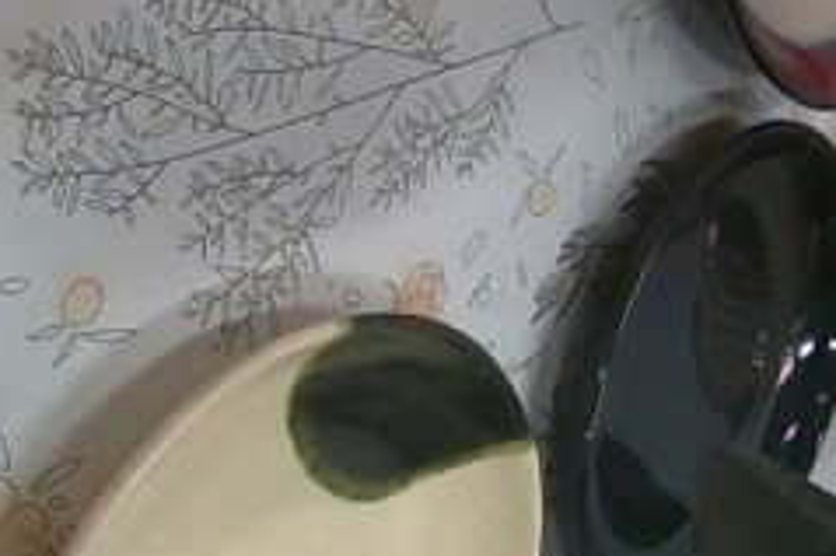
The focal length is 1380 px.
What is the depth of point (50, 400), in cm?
23.2
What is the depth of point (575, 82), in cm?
32.0
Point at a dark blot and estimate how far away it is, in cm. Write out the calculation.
Position in the image: (397, 403)
Edges: (290, 438), (494, 363)
Size in pixels = √((494 - 290)² + (438 - 363)²) = 217 px
Physical size ≈ 4.7 cm
Distance = focal length · physical size / size in pixels = 1380 · 4.7 / 217 = 29.9 cm
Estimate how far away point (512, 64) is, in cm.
30.1
